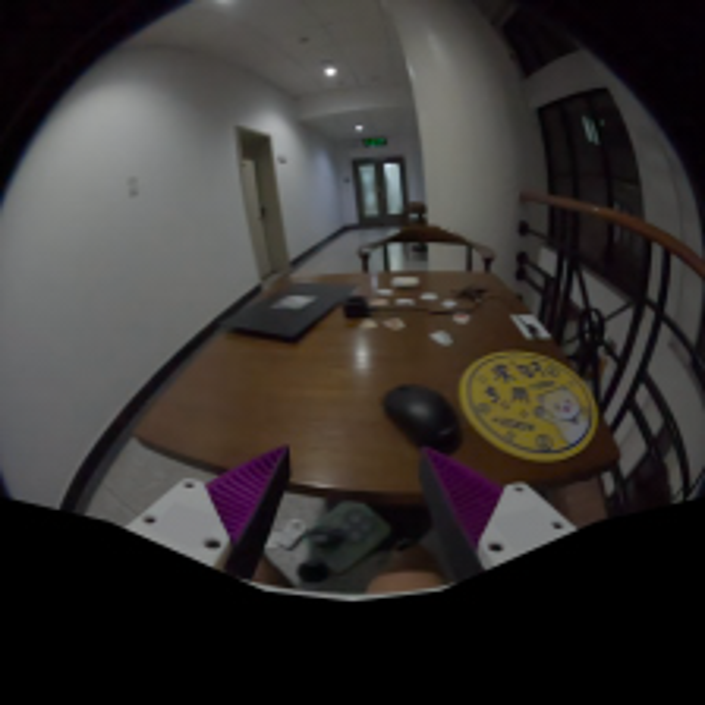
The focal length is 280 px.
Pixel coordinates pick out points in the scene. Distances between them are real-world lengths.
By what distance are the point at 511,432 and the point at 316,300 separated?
1.739 feet

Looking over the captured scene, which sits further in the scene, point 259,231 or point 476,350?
point 259,231

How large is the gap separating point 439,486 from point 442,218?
71.51 inches

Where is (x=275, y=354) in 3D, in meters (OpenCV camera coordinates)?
(-0.138, 0.004, 0.479)

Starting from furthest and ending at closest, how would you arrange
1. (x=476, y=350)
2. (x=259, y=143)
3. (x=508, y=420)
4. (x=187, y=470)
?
1. (x=259, y=143)
2. (x=187, y=470)
3. (x=476, y=350)
4. (x=508, y=420)

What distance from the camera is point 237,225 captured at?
248.4 cm

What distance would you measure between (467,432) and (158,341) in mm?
2051

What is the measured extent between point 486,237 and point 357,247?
357.5 centimetres

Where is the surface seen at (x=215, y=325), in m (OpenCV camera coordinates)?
(-1.257, -0.237, 2.296)

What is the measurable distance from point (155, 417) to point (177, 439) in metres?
0.088

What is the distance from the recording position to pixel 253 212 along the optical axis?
10.038ft

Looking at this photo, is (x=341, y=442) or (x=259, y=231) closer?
(x=341, y=442)

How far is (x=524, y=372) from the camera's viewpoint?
0.357m

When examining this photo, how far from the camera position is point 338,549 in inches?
24.78

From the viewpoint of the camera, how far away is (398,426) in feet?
0.998

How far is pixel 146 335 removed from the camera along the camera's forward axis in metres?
1.506

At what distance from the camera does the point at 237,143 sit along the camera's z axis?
83.98 inches

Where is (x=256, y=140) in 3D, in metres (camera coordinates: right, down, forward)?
(-1.242, -2.721, 2.571)

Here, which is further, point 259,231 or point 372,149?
point 372,149

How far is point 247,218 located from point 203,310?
1.239 m

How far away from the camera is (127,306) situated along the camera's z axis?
1314 millimetres

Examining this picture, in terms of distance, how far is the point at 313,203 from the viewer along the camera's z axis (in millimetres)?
4358

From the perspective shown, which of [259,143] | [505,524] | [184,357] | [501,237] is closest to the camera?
[505,524]
